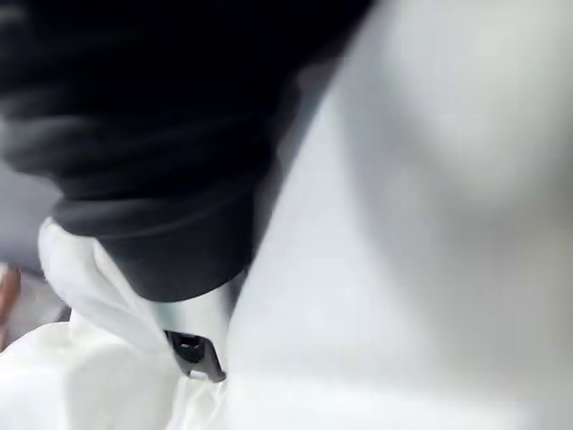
What's the depth to the dark ribbed cover near (135, 135) in millimetres? Roughly is fine. Just the number.

49

How far into the scene is the point at (206, 280), counting from the camera in millimetres? Roughly is fine. Just the number.

71

What distance is there between the dark ribbed cover near (135, 135) and the point at (280, 177) in millimetres? Roughly is fine. Just the number.

31

